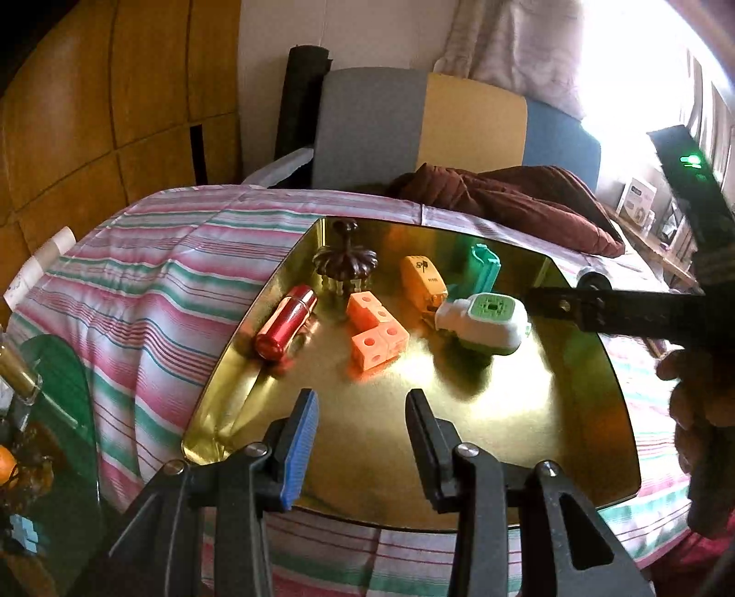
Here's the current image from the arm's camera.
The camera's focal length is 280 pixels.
Is point (x=457, y=86) or point (x=498, y=189) the nearer one?
Point (x=498, y=189).

From the camera, how far is point (x=354, y=406)?
~19.4 cm.

How far from the camera would you say point (x=205, y=146) is?
~89.8 cm.

Please determine how far apart point (x=205, y=146) and point (x=457, y=86) are.
~102.2 cm.

Answer this for the image: point (x=239, y=222) closer to the camera than point (x=201, y=302)?
No.

